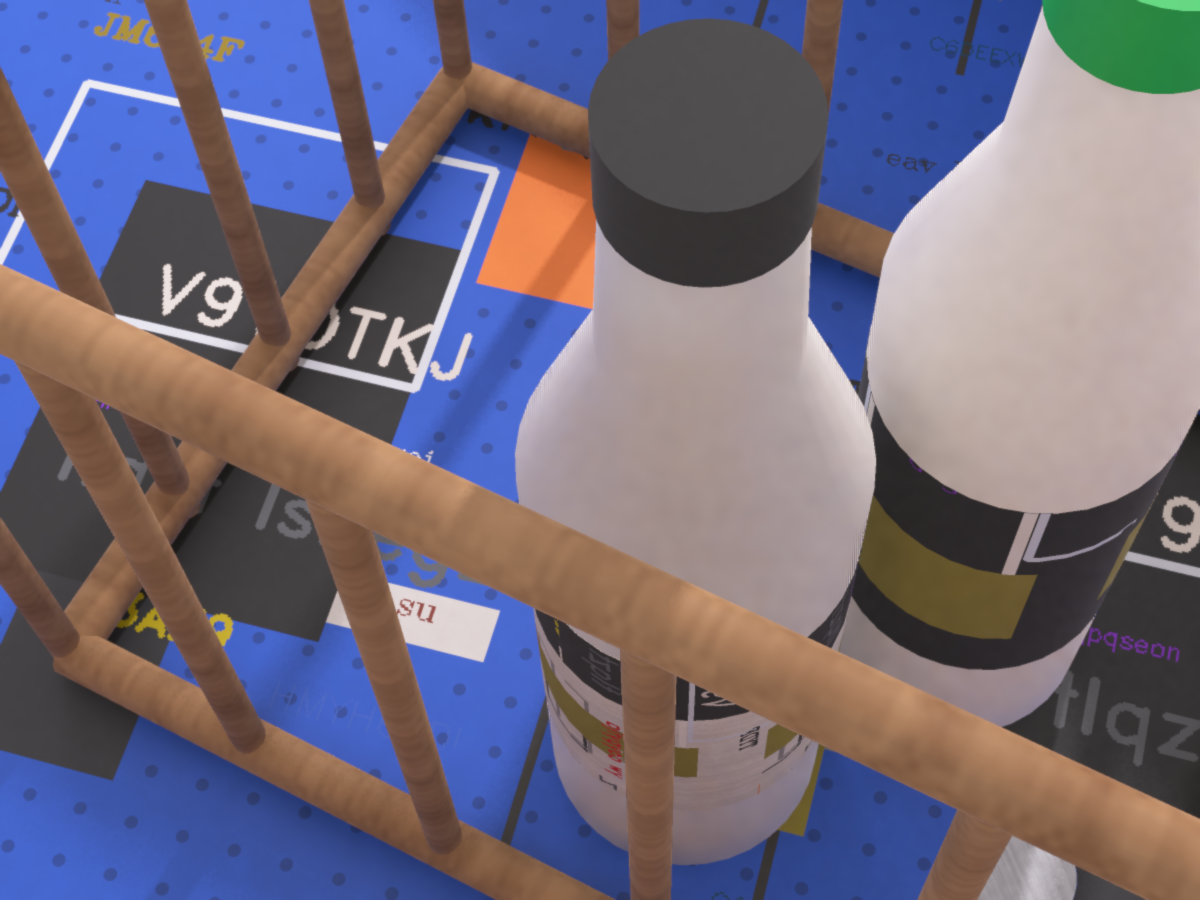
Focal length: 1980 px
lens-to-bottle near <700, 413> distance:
0.28 meters.
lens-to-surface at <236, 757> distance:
0.44 meters.
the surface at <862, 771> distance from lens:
0.45 meters.
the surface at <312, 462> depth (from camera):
0.27 meters.
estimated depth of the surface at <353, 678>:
0.46 meters.
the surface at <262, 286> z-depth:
0.46 meters.
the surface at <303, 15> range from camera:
0.55 meters.
